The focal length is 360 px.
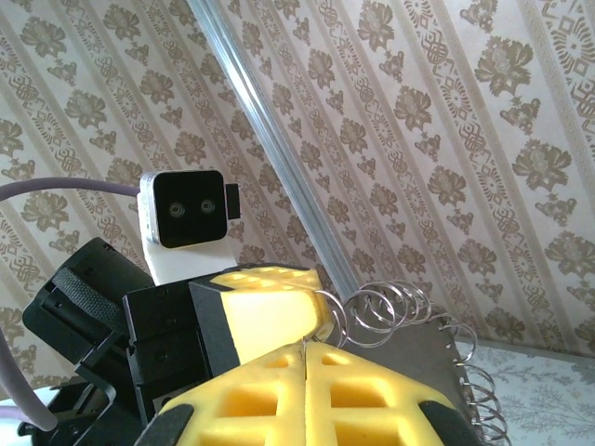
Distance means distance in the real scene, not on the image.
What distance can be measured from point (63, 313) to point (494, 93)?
20.52 inches

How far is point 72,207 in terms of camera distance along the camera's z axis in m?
0.632

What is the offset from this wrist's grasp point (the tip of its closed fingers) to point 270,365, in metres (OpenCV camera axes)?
(-0.008, -0.005, -0.015)

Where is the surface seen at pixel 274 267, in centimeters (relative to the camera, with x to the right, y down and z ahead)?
(-1.3, 2.3, 19.2)

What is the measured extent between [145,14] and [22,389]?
75.5 centimetres

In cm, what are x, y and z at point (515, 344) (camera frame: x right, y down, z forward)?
(38.3, 21.6, 63.9)

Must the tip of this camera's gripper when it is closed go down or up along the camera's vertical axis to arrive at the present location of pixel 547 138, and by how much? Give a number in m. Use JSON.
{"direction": "up", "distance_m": 0.140}

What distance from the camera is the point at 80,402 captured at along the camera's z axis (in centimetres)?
24.7

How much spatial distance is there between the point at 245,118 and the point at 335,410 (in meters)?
0.826

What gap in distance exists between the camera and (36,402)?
8.31 inches

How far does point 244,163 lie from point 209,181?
62.8 centimetres

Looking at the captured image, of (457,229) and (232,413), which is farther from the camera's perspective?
(457,229)

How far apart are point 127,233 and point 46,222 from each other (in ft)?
0.420

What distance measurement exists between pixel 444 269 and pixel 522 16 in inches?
16.63

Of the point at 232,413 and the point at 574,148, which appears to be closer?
the point at 232,413

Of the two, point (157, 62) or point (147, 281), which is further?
point (157, 62)

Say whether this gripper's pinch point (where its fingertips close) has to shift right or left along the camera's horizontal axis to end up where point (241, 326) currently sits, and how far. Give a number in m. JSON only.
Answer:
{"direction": "left", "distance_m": 0.024}

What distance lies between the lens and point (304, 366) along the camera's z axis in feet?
0.252

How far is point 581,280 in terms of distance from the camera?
0.500m

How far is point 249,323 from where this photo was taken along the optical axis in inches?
5.62

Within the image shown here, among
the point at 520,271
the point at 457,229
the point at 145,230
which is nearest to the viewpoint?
the point at 145,230

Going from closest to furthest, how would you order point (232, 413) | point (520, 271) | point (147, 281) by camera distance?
point (232, 413), point (147, 281), point (520, 271)

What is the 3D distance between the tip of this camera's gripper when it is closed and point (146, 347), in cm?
10.8

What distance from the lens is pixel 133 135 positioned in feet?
2.293

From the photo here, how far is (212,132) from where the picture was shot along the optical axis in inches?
30.90

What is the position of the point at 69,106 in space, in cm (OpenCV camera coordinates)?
(-41.4, -20.9, 64.4)

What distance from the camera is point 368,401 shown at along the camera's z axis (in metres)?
0.073
